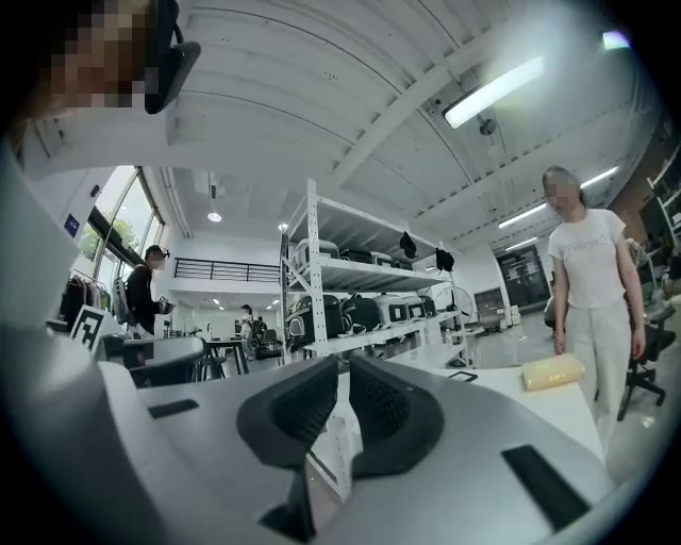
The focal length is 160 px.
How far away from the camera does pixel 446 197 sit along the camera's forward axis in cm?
239.6

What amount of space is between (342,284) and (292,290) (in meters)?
0.429

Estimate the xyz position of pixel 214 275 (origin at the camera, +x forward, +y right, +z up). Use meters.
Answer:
(5.243, -4.992, 0.036)

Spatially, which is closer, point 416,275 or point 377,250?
point 416,275

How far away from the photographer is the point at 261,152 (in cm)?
138.0

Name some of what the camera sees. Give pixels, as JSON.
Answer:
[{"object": "tabletop", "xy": [532, 405]}, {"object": "standing person", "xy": [586, 278]}, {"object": "yellow block", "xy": [552, 370]}]

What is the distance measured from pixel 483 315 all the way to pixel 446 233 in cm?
279.5

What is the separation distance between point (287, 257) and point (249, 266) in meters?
5.797

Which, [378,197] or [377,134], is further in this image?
[378,197]

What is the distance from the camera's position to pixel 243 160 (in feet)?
4.345

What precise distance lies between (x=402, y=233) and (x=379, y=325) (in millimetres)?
864

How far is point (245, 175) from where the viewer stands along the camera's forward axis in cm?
138.1

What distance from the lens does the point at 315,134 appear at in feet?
4.314

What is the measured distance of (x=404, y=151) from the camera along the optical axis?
1.575m

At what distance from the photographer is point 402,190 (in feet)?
7.307

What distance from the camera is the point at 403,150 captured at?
5.127 feet

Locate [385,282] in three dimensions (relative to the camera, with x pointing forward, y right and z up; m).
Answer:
(1.535, 0.413, -0.064)

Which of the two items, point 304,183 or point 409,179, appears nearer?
point 304,183
